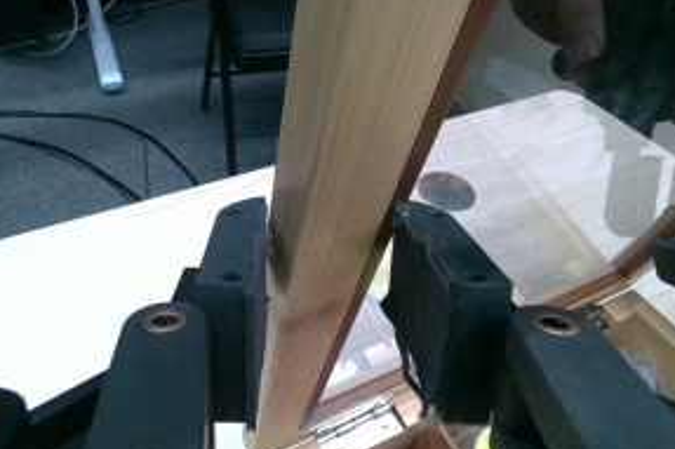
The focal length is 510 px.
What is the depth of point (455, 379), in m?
0.080
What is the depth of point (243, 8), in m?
1.132
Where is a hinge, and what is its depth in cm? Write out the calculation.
Pixel: (370, 424)
Edges: (321, 448), (395, 411)
Span in the image = √((395 − 321)² + (448 − 411)²) = 83 px
Real span ≈ 3.7 cm
Depth = focal length × real span ÷ span in the image = 510 × 3.7 ÷ 83 = 22.7 cm
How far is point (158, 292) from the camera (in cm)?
34.7
